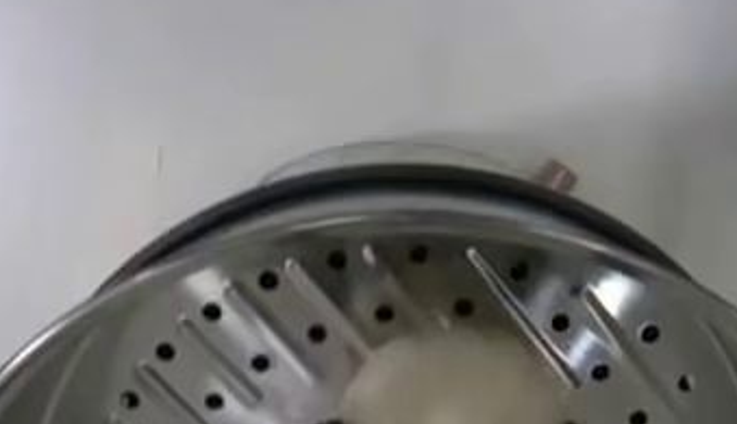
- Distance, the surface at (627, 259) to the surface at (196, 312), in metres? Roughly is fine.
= 0.15
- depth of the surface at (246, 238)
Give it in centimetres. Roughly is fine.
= 20
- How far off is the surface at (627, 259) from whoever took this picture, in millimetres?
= 174
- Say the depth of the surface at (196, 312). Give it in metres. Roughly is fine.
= 0.25
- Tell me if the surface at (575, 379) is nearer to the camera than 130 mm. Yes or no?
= no
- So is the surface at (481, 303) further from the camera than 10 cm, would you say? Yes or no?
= yes
